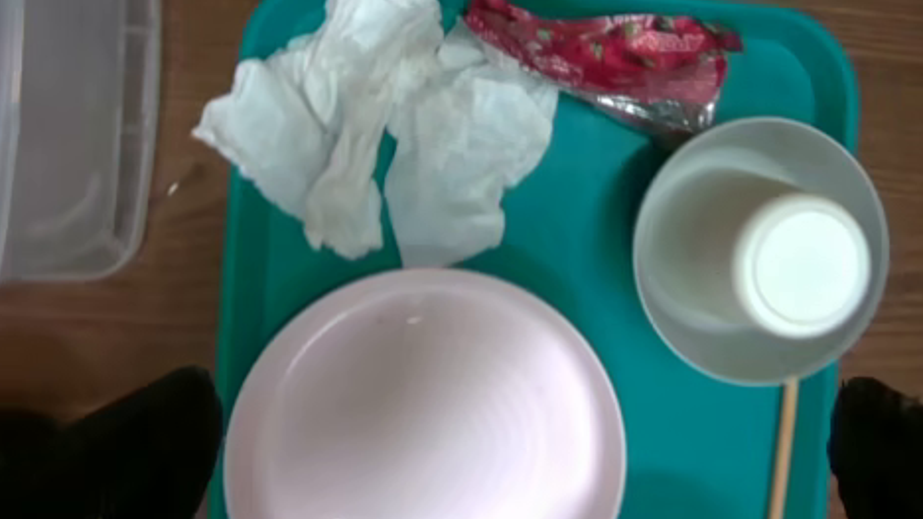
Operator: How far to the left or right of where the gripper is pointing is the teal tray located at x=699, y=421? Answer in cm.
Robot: 8.9 cm to the right
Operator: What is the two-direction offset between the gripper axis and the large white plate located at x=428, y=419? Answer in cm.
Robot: 4.8 cm to the left, 17.1 cm down
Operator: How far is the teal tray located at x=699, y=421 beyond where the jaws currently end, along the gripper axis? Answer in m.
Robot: 0.172 m
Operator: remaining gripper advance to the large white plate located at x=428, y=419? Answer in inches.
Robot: 6.1 in
